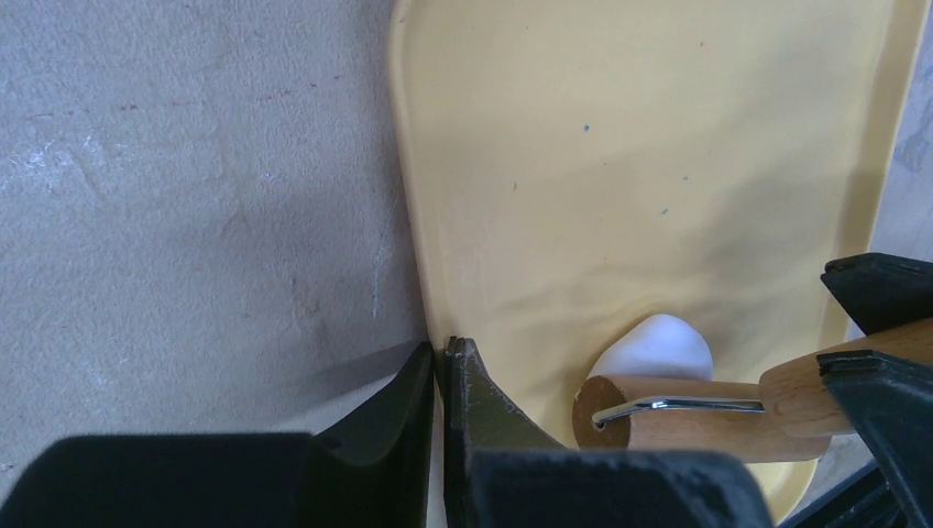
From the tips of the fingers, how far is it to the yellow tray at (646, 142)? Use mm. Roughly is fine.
96 mm

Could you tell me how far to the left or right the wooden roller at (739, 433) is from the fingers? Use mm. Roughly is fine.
Right by 94 mm

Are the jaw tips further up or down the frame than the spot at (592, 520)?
Up

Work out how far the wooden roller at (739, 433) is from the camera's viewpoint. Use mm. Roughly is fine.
151 mm

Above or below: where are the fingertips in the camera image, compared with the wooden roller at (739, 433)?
Above

